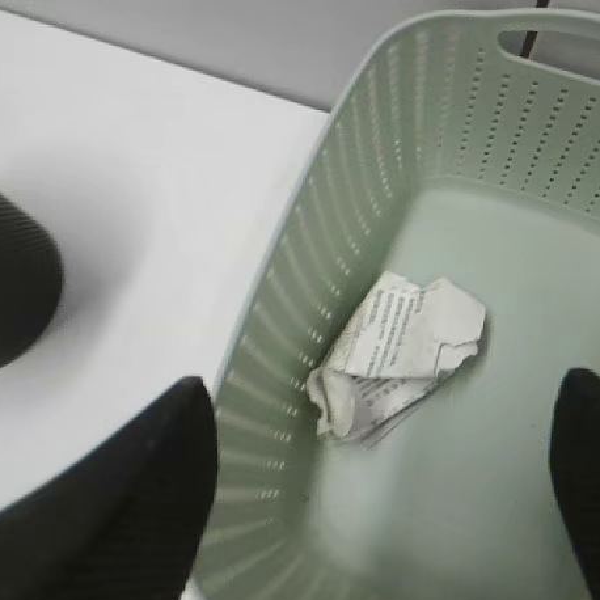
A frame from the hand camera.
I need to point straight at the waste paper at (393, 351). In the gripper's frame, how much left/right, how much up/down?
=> right 4 millimetres; down 53 millimetres
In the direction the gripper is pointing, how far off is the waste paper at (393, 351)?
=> about 119 millimetres
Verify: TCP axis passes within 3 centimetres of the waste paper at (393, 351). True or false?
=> false
